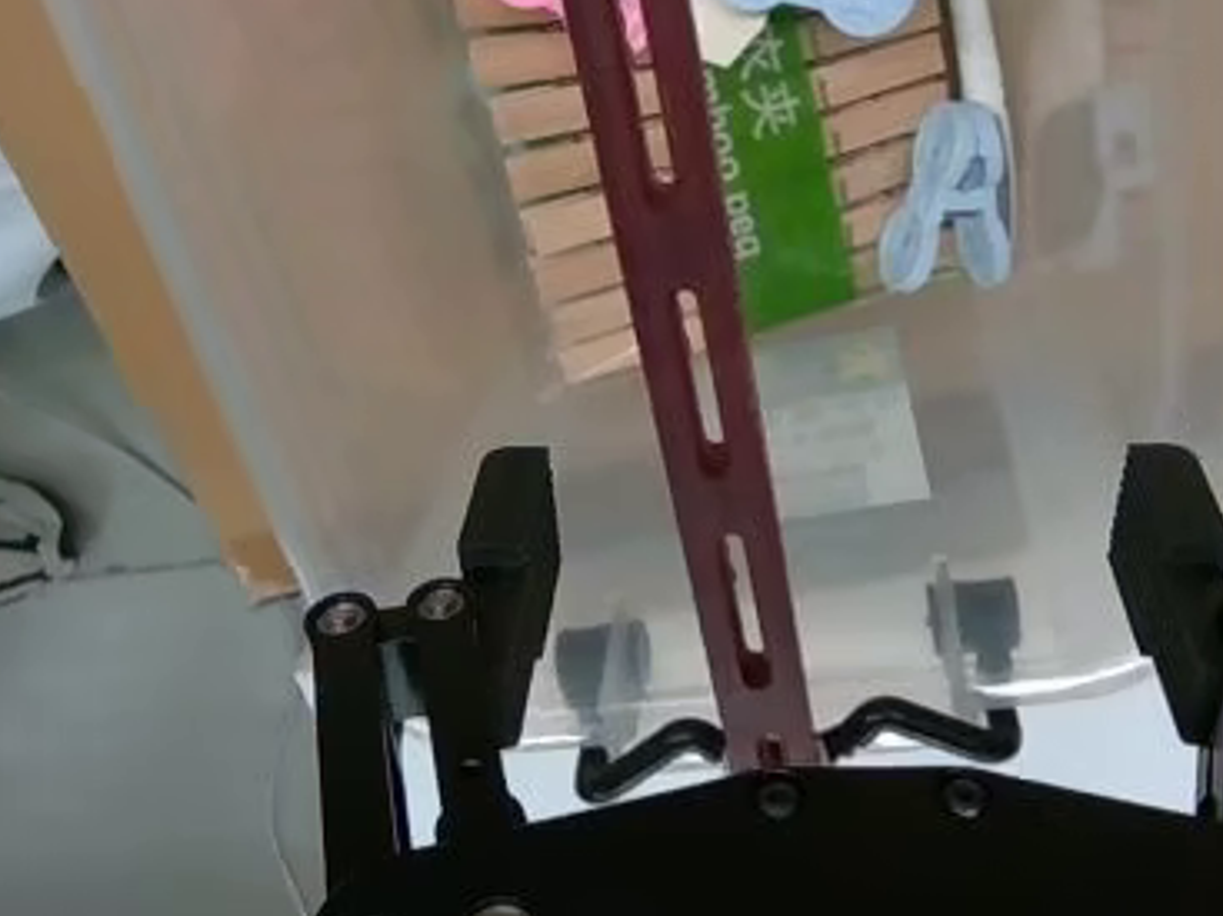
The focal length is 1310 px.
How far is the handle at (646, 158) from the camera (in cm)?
19.5
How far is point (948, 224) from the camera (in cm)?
36.6
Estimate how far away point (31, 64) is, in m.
0.376
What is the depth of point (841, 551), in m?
0.309
